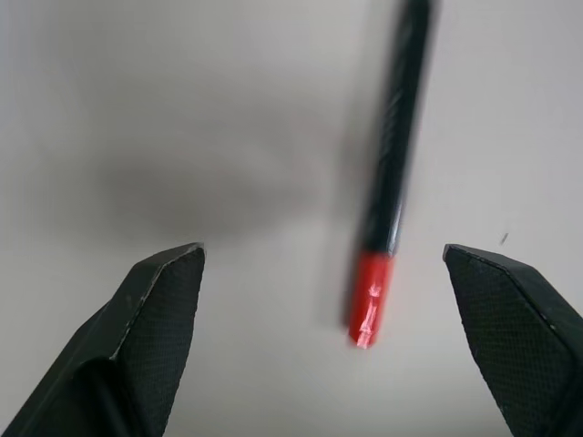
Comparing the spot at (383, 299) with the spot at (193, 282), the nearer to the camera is the spot at (193, 282).
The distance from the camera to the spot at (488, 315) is 8.0 centimetres.
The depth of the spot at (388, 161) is 13.6 centimetres.
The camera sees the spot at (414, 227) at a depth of 14.2 centimetres.
